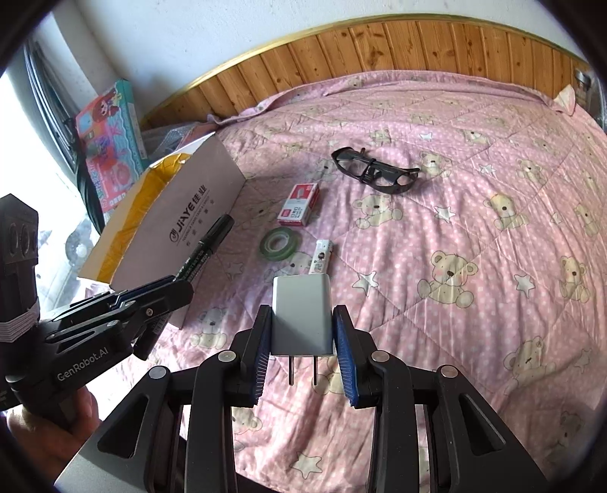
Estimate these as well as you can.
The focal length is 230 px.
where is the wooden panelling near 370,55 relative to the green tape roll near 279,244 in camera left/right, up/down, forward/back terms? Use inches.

Right by 8.5 in, up by 20.5 in, forward by 5.8 in.

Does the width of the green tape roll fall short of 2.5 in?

Yep.

